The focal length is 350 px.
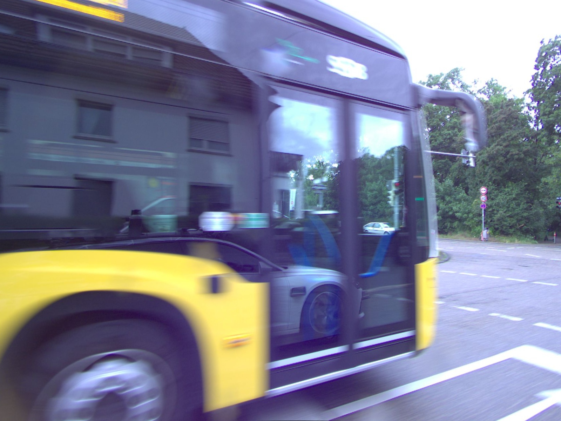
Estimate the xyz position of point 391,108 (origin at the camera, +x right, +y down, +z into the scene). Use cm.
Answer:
(92, -80, 279)

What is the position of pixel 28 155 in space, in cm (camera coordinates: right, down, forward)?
(-115, -24, 166)

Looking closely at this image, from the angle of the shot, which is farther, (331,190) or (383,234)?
(383,234)

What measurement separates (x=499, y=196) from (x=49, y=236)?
3633cm

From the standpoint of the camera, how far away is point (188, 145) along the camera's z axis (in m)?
3.91

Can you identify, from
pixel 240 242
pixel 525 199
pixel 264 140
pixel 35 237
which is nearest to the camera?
pixel 35 237

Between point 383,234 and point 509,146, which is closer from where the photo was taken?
point 383,234

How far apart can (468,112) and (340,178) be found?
4.67ft

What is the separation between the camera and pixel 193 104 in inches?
83.4

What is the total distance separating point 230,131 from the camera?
2.16 metres

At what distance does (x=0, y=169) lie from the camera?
1.65 metres

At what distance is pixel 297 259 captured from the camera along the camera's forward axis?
3.45 m

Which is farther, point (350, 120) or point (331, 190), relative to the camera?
point (350, 120)

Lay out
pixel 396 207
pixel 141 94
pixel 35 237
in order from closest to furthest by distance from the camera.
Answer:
1. pixel 35 237
2. pixel 141 94
3. pixel 396 207

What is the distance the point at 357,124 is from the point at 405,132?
462 mm

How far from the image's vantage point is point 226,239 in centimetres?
204

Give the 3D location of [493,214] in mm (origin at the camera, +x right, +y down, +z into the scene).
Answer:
(19692, 364, 30643)

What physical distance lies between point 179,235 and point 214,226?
0.75ft

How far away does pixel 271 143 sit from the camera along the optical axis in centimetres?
457

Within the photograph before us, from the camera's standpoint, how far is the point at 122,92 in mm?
1900

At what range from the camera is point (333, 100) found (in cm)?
250

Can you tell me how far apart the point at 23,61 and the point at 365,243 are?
234 cm

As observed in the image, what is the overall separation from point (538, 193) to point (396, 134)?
38.2 m
